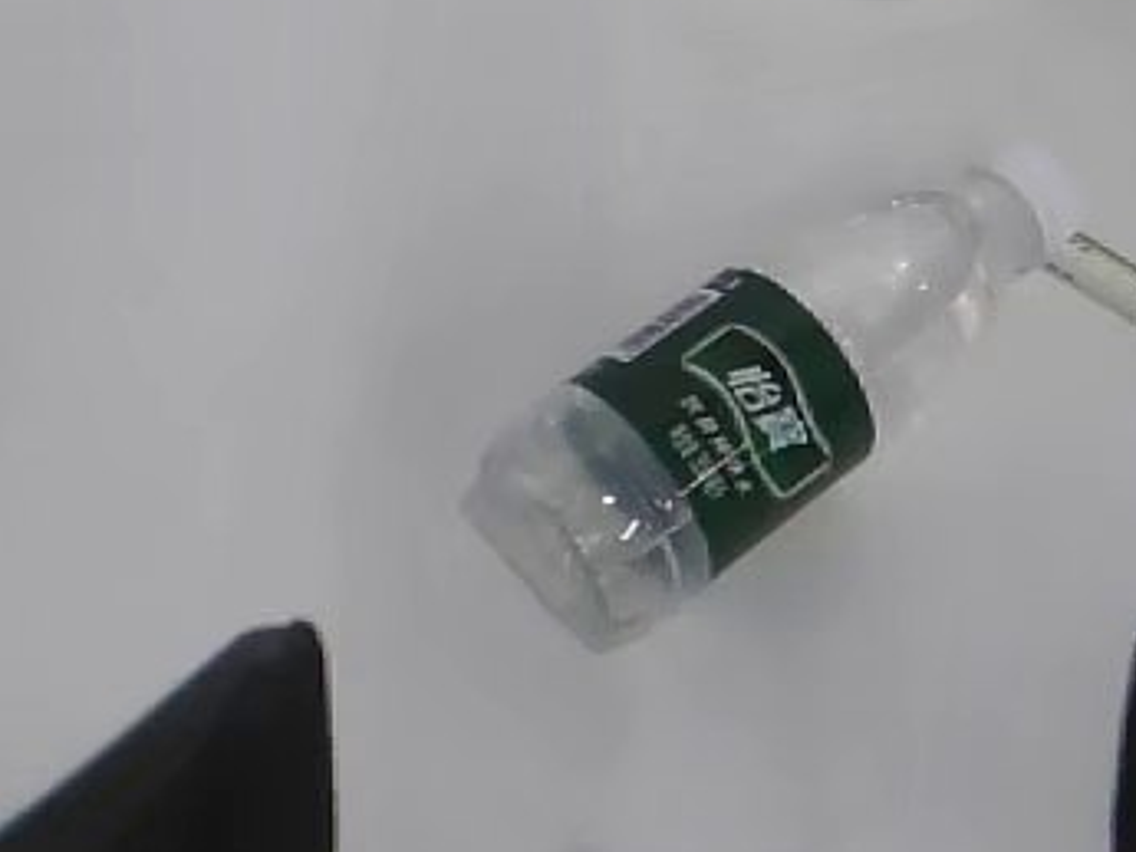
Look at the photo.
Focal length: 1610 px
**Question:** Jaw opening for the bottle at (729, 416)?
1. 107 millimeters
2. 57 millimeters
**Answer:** 2

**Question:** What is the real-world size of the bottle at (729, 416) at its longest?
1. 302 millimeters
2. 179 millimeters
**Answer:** 2

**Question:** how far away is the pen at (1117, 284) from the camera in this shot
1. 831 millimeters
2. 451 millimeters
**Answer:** 2

